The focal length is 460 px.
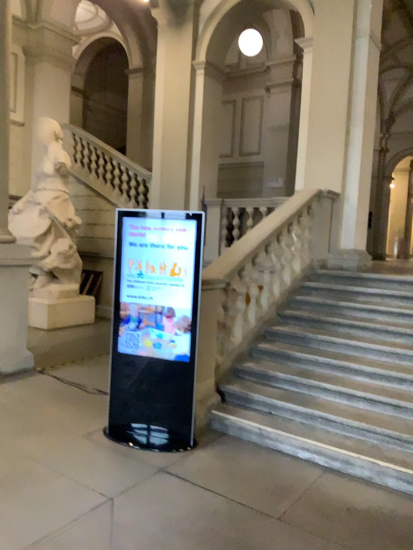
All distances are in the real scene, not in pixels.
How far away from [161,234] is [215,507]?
194 centimetres

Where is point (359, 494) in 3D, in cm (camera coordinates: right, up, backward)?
(99, -144, -300)

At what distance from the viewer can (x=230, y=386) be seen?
428 centimetres

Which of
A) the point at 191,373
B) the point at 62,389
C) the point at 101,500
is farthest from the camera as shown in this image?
the point at 62,389

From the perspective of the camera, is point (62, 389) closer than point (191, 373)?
No

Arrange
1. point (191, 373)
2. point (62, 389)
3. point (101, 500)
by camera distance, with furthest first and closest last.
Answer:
1. point (62, 389)
2. point (191, 373)
3. point (101, 500)

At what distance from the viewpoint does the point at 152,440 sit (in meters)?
3.54

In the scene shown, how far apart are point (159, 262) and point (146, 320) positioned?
478 mm

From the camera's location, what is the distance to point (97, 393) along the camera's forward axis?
458cm

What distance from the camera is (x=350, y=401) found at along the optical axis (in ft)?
12.3

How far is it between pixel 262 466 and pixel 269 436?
13.2 inches

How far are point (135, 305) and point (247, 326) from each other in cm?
147

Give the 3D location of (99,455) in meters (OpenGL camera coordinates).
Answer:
(-0.79, -1.32, -3.34)

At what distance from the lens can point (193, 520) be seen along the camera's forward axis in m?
2.63

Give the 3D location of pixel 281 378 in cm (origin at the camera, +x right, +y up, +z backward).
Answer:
(69, -97, -426)

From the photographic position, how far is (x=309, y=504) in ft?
9.37

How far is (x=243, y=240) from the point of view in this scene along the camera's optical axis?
470cm

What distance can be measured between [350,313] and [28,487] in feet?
11.3

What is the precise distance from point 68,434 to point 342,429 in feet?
7.03

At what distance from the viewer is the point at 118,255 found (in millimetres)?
3693

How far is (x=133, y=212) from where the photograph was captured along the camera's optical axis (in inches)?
145
